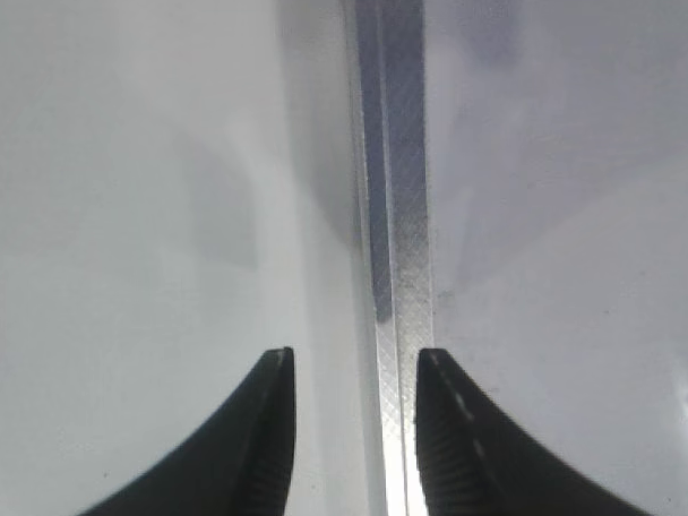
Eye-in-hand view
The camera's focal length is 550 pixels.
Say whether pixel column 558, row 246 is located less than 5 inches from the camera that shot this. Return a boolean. False
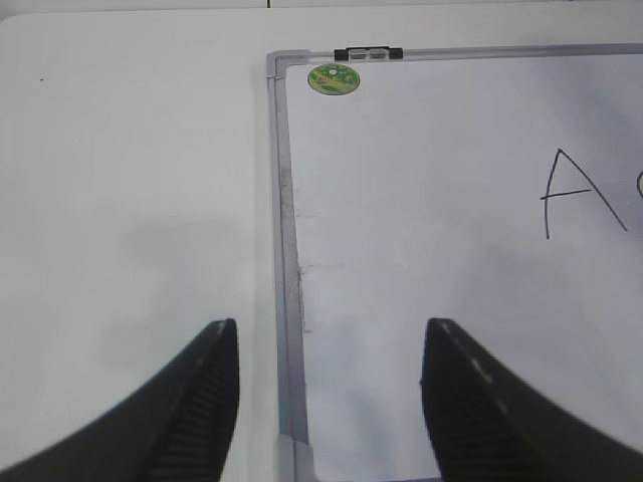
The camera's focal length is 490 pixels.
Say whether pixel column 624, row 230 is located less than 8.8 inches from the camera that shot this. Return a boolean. False
